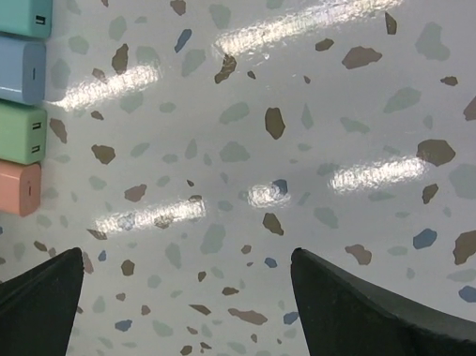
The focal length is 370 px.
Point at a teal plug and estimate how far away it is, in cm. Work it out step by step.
Location: (9, 128)
Opposite edges: (4, 159), (14, 103)
Size in pixels = √((14 − 4)² + (159 − 103)²) = 57 px
Actual size ≈ 4.2 cm
Distance from the camera = focal length × actual size / size in pixels = 370 × 4.2 / 57 = 27.3 cm
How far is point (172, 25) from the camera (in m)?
0.24
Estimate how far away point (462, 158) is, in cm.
22.0
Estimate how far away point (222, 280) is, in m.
0.29
